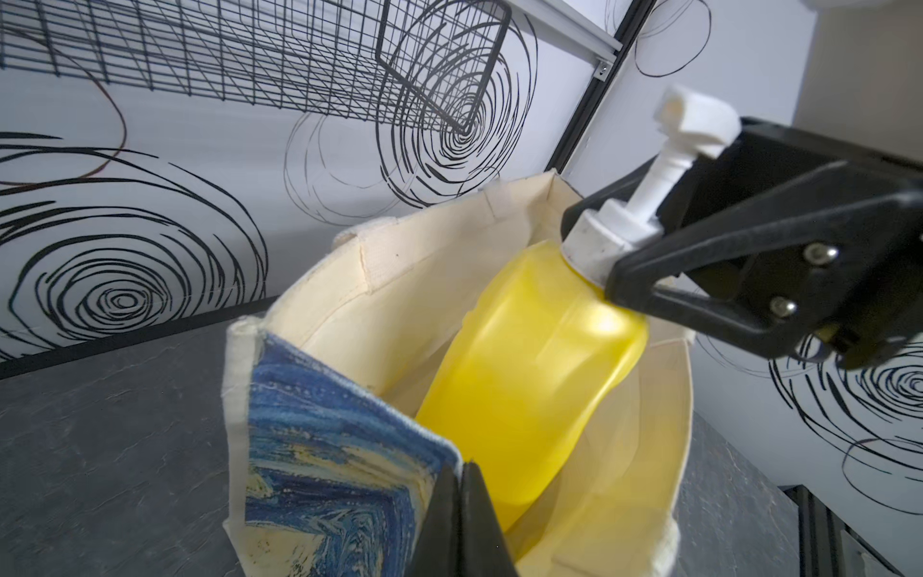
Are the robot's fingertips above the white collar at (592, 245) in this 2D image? No.
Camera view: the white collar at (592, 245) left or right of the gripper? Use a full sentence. In this image, the white collar at (592, 245) sits on the gripper's right.
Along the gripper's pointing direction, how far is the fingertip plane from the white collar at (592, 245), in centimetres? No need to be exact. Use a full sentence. The approach depth from the fingertips to the white collar at (592, 245) is about 5 centimetres.
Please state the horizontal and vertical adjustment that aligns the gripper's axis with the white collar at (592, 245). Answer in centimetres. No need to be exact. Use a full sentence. The sideways and vertical offset from the gripper's axis to the white collar at (592, 245) is 5 centimetres to the right and 5 centimetres up.
